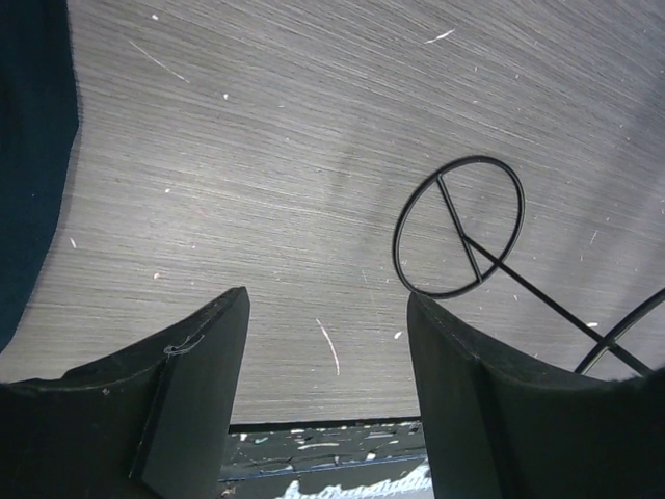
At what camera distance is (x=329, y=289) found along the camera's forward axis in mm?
357

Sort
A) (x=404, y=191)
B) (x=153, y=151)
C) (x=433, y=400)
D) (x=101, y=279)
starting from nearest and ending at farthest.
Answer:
(x=433, y=400), (x=153, y=151), (x=101, y=279), (x=404, y=191)

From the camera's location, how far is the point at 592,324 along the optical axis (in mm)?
546

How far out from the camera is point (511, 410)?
2.57 inches

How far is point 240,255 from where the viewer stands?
1.024 ft

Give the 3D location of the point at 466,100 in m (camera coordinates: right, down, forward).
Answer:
(0.106, -0.120, 0.323)

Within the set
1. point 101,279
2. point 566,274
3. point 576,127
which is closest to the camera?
point 101,279

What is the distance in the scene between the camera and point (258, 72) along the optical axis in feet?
0.85

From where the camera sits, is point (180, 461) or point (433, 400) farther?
point (433, 400)

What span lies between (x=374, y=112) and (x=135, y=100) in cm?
16.0

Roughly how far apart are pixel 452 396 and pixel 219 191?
230mm

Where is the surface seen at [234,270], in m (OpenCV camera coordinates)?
(-0.077, 0.015, 0.316)

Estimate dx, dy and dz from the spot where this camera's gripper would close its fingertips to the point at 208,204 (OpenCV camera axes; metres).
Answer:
(-0.085, -0.050, 0.136)

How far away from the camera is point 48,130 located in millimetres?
217

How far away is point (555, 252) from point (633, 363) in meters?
0.27

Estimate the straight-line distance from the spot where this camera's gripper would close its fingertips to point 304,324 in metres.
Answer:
0.22

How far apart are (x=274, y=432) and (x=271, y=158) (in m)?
0.28

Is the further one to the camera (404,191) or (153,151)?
(404,191)

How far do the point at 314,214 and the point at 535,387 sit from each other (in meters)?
0.27

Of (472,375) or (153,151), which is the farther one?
(153,151)

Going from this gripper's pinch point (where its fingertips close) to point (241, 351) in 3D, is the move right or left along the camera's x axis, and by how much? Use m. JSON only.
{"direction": "left", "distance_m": 0.030}

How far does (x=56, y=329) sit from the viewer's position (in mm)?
285

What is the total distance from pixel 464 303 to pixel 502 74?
22.3cm

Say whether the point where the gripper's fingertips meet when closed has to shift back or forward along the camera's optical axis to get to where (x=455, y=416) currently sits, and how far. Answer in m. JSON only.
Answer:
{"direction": "back", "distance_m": 0.056}

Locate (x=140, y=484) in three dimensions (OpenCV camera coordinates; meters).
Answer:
(-0.035, 0.042, 0.072)

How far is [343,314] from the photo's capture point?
376 mm

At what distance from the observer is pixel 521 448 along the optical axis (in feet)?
0.20
